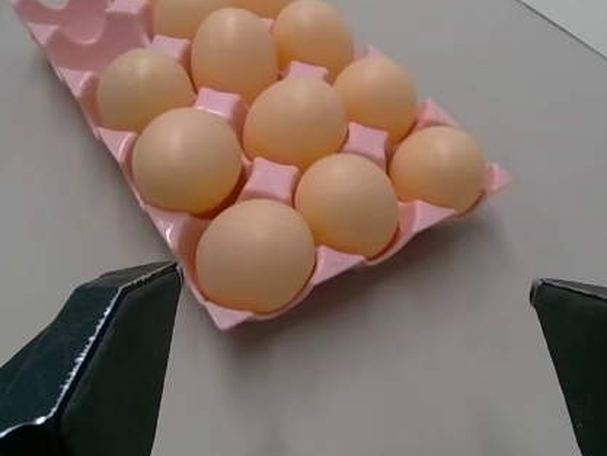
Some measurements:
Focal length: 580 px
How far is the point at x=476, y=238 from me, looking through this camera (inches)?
9.6 inches
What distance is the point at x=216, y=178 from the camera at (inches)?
8.6 inches
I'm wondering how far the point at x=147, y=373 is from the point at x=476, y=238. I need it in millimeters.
189 millimeters
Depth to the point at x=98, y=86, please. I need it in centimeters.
25.9 centimeters
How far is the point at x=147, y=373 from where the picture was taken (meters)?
0.082 meters
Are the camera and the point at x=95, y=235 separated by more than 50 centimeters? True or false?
False
